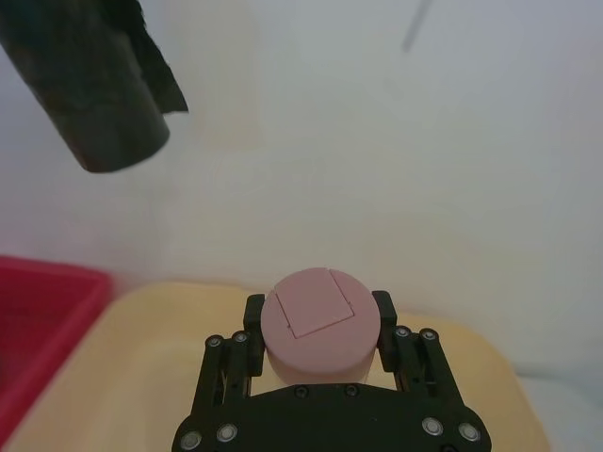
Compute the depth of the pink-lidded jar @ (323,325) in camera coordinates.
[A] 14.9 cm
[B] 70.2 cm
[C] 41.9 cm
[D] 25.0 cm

A

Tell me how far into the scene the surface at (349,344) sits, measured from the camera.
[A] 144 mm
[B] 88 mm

A

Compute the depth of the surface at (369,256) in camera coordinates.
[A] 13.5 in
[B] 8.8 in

A

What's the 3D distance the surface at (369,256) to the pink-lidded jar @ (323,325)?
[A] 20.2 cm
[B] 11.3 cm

A

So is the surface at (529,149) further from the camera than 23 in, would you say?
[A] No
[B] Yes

A

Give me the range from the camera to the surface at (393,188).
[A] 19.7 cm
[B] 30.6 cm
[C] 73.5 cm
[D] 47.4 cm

B

